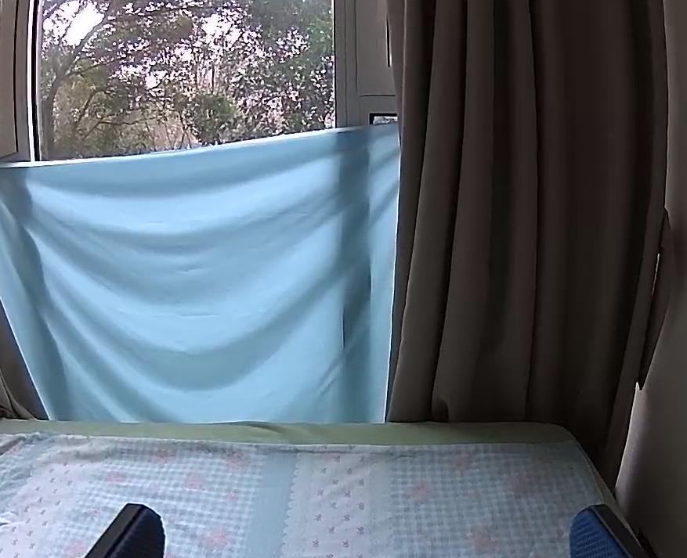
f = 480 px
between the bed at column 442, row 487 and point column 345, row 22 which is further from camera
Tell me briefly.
Point column 345, row 22.
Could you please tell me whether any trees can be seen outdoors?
Yes, they can.
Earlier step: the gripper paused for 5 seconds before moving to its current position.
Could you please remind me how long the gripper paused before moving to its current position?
The gripper paused for 5 seconds.
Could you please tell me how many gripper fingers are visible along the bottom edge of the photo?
Two gripper fingers are visible along the bottom edge.
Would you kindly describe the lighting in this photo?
The room is rather dim, with daylight coming in through the window from behind the hanging cloth.
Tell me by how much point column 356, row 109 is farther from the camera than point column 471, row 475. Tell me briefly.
I'd say 26.3 centimeters.
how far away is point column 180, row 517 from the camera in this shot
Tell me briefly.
About 73.7 centimeters.
